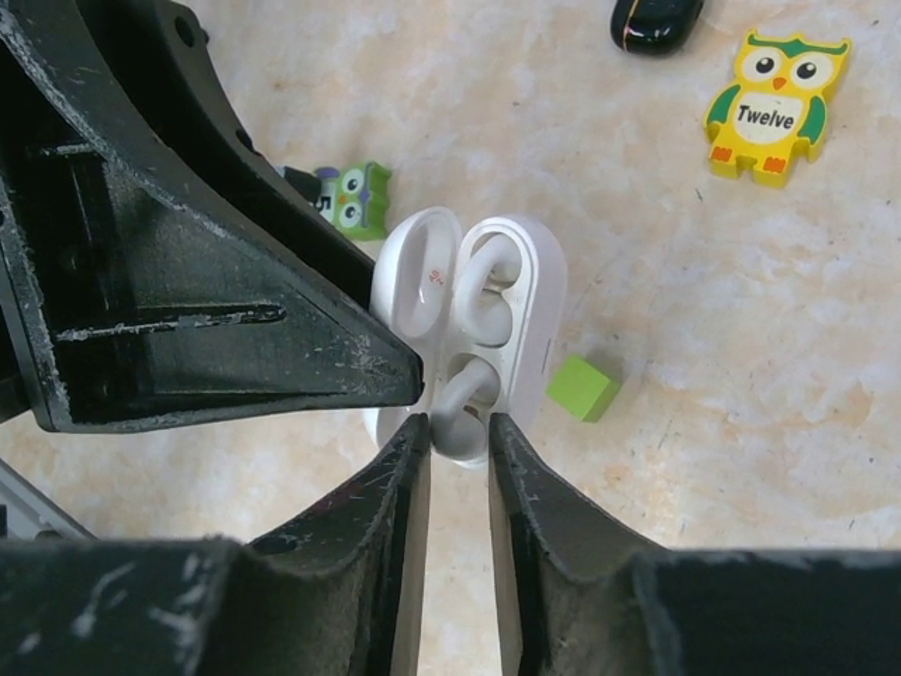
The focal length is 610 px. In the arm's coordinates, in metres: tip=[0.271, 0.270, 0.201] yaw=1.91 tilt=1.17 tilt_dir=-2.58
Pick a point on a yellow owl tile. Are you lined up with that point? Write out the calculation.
Yellow owl tile: pixel (777, 106)
Going straight down, the gripper lands at: (466, 427)
Offset right in the image ≈ 0.086 m
Offset up in the image ≈ 0.162 m
Image right, in the arm's axes = (cos(yaw), sin(yaw)) = (cos(1.91), sin(1.91)) = (-0.333, 0.943)
Image up, in the arm's axes = (-sin(yaw), cos(yaw)) = (-0.943, -0.333)
Move = offset right * image right + offset up * image up = 0.086 * (-0.333, 0.943) + 0.162 * (-0.943, -0.333) = (-0.181, 0.027) m
New position = tip + move = (0.271, 0.270) + (-0.181, 0.027) = (0.090, 0.297) m
Distance to move = sqrt((-0.181)^2 + 0.027^2) = 0.183 m
Lined up (within 0.02 m)? 0.183 >= 0.02, so no
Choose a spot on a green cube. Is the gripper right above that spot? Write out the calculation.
Green cube: pixel (582, 387)
Going straight down, the gripper lands at: (466, 427)
Offset right in the image ≈ -0.016 m, after correcting for the viewing angle (in raw pixels, the point is right of the landing spot)
Offset up in the image ≈ 0.035 m
Image right, in the arm's axes = (cos(yaw), sin(yaw)) = (cos(1.91), sin(1.91)) = (-0.333, 0.943)
Image up, in the arm's axes = (-sin(yaw), cos(yaw)) = (-0.943, -0.333)
Move = offset right * image right + offset up * image up = -0.016 * (-0.333, 0.943) + 0.035 * (-0.943, -0.333) = (-0.028, -0.027) m
New position = tip + move = (0.271, 0.270) + (-0.028, -0.027) = (0.243, 0.243) m
Distance to move = sqrt((-0.028)^2 + (-0.027)^2) = 0.039 m
Lined up (within 0.02 m)? 0.039 >= 0.02, so no
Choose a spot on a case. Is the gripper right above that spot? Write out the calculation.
Case: pixel (534, 303)
Going straight down, the gripper lands at: (466, 427)
Offset right in the image ≈ 0.021 m
Offset up in the image ≈ 0.027 m
Image right, in the arm's axes = (cos(yaw), sin(yaw)) = (cos(1.91), sin(1.91)) = (-0.333, 0.943)
Image up, in the arm's axes = (-sin(yaw), cos(yaw)) = (-0.943, -0.333)
Move = offset right * image right + offset up * image up = 0.021 * (-0.333, 0.943) + 0.027 * (-0.943, -0.333) = (-0.032, 0.011) m
New position = tip + move = (0.271, 0.270) + (-0.032, 0.011) = (0.239, 0.281) m
Distance to move = sqrt((-0.032)^2 + 0.011^2) = 0.034 m
Lined up (within 0.02 m)? 0.034 >= 0.02, so no
